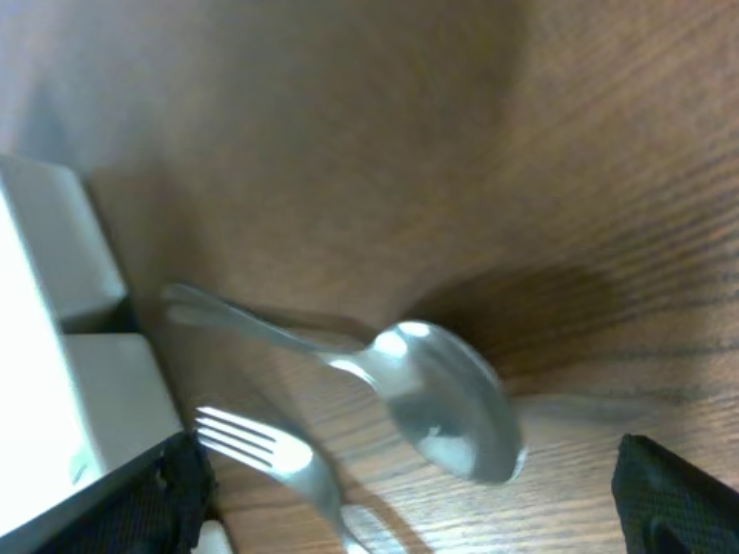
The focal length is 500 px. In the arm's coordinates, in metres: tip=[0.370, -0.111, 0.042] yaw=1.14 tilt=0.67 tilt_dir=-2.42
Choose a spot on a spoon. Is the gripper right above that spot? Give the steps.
Spoon: at (431, 377)
Where the gripper would land: (518, 378)
Error right in the picture ≈ -0.020 m
Error up in the picture ≈ 0.000 m
Picture right, in the arm's axes = (cos(yaw), sin(yaw)) = (cos(1.14), sin(1.14)) = (0.418, 0.909)
Picture up, in the arm's axes = (-sin(yaw), cos(yaw)) = (-0.909, 0.418)
Move = error right × picture right + error up × picture up = -0.020 × (0.418, 0.909) + 0.000 × (-0.909, 0.418) = (-0.008, -0.018) m
Goal = tip + move = (0.370, -0.111) + (-0.008, -0.018) = (0.362, -0.129) m
Distance to move = √((-0.008)² + (-0.018)²) = 0.01970 m
Lined up (within 0.02 m)? 0.01970 < 0.02, so yes
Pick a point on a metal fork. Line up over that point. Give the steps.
Metal fork: at (250, 440)
Where the gripper would land: (518, 378)
Error right in the picture ≈ -0.115 m
Error up in the picture ≈ -0.054 m
Picture right, in the arm's axes = (cos(yaw), sin(yaw)) = (cos(1.14), sin(1.14)) = (0.418, 0.909)
Picture up, in the arm's axes = (-sin(yaw), cos(yaw)) = (-0.909, 0.418)
Move = error right × picture right + error up × picture up = -0.115 × (0.418, 0.909) + (-0.054) × (-0.909, 0.418) = (0.001, -0.127) m
Goal = tip + move = (0.370, -0.111) + (0.001, -0.127) = (0.371, -0.238) m
Distance to move = √(0.001² + (-0.127)²) = 0.127 m
Lined up before moving (within 0.02 m)? 0.127 ≥ 0.02, so no
